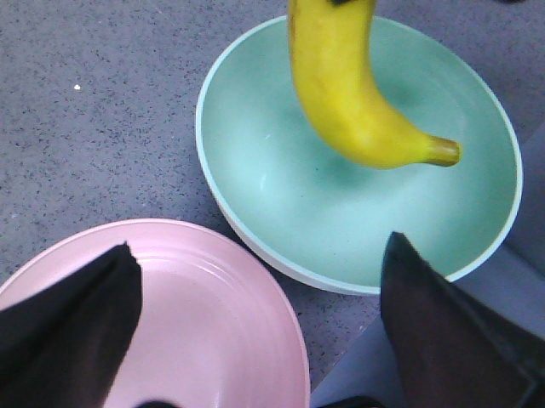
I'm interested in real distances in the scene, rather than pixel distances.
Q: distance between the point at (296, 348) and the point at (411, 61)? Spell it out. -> Twenty-one centimetres
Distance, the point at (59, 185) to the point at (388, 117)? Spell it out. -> Twenty-four centimetres
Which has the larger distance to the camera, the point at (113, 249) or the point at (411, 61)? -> The point at (411, 61)
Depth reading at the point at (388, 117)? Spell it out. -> Twenty-three centimetres
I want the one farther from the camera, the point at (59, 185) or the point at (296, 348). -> The point at (59, 185)
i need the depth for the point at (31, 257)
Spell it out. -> Twenty-eight centimetres
